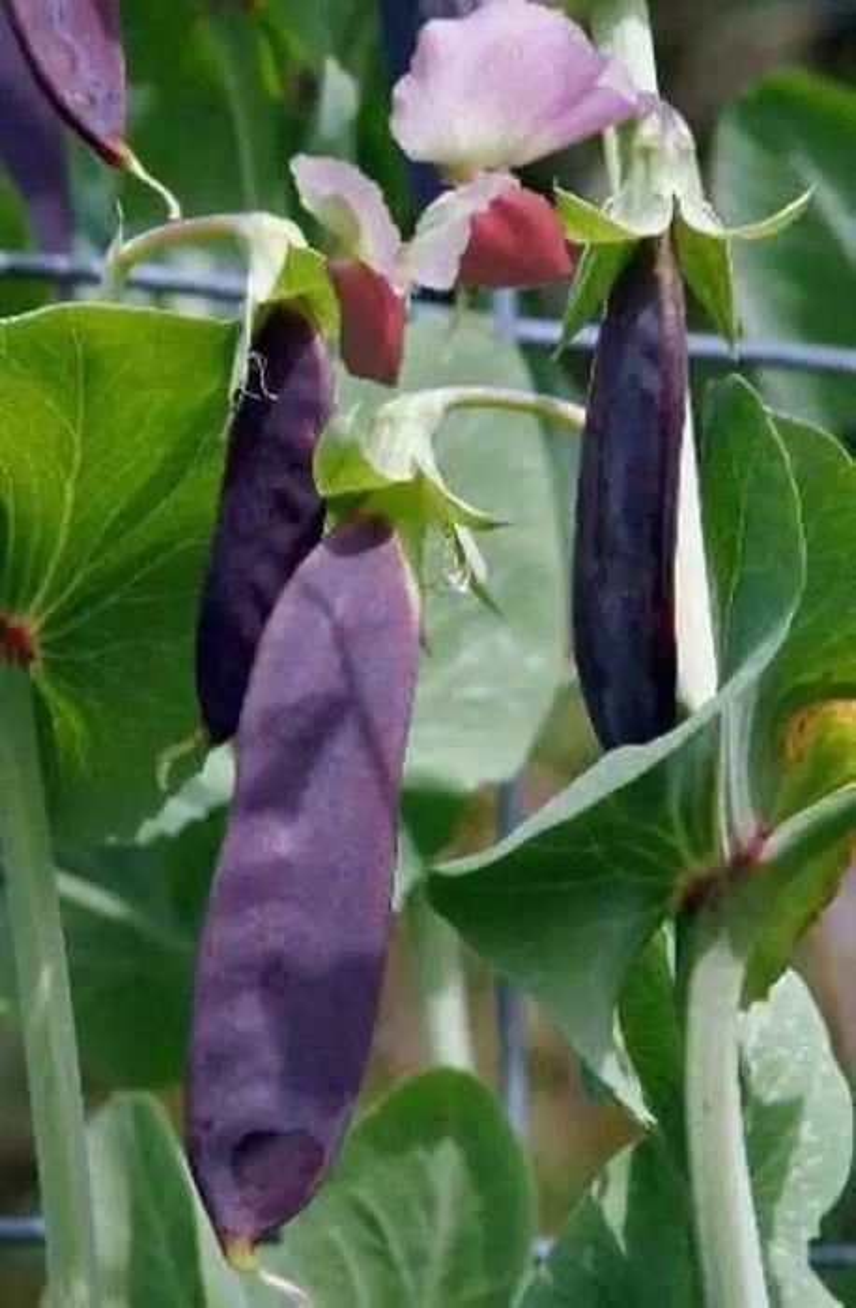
The real width of the large purple pod at (303, 888) is roughly 0.7 inches.
The green stem at (440, 987) is approximately 0.3 inches in width.
In the real world, the longest dimension of the broad green leaf at (638, 793) is about 2.7 inches.
Looking through the camera, the plant stem at (694, 585) is about 21.0 inches away.
